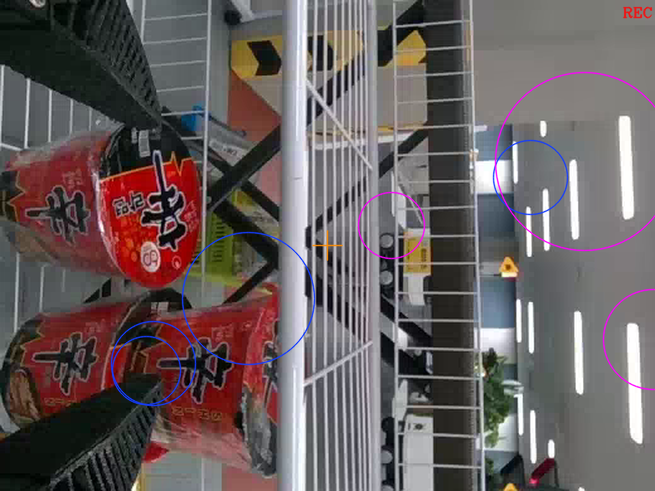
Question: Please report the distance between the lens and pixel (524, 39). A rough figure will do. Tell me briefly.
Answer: Pixel (524, 39) appears at a camera distance of 1.4 m.

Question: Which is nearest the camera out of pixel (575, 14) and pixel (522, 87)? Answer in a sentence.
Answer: Looking at pixel (575, 14) and pixel (522, 87), the camera sits closer to pixel (575, 14).

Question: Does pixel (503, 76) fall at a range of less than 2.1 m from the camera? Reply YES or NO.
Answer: YES

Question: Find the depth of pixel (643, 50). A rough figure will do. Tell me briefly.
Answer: The camera depth at pixel (643, 50) is 1.5 m.

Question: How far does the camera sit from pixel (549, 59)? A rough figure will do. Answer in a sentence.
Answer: From where the picture was taken, pixel (549, 59) is about 1.5 m away.

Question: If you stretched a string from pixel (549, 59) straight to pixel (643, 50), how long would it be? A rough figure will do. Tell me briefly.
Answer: As the crow flies, pixel (549, 59) to pixel (643, 50) is 0.3 m.

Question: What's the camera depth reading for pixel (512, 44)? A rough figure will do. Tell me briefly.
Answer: The distance between the lens and pixel (512, 44) is 1.5 m.

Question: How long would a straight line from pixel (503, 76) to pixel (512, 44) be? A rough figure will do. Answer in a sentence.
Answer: Measured point to point, pixel (503, 76) and pixel (512, 44) are 0.2 m apart.

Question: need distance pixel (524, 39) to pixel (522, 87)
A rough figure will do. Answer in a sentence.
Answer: A string stretched from pixel (524, 39) to pixel (522, 87) would measure 0.3 m.

